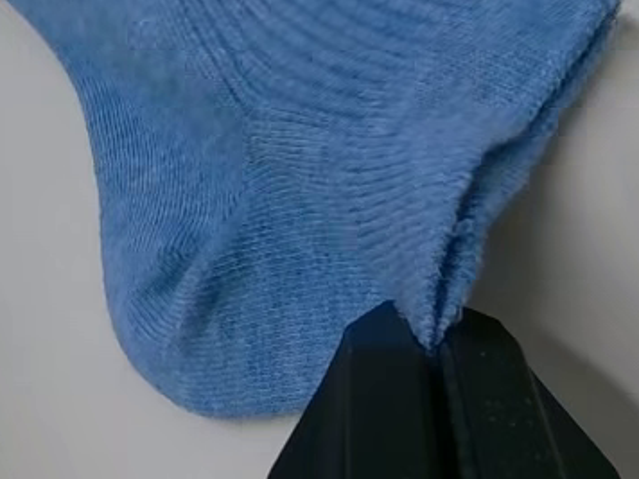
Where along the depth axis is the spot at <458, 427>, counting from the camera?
0.067 meters
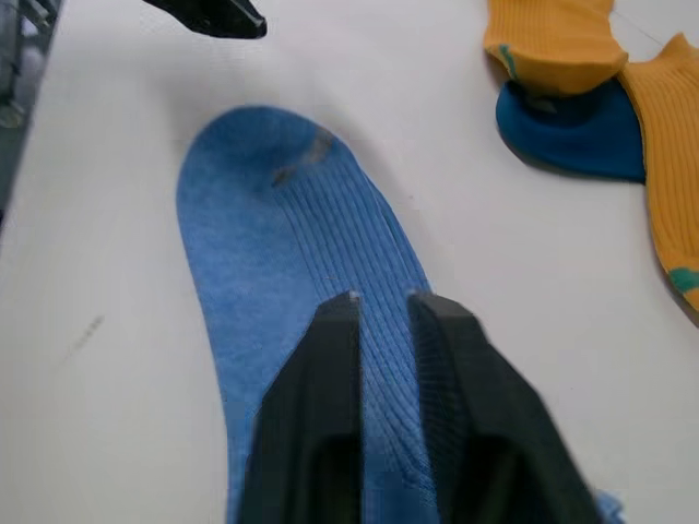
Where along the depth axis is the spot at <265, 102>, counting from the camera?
0.242 meters
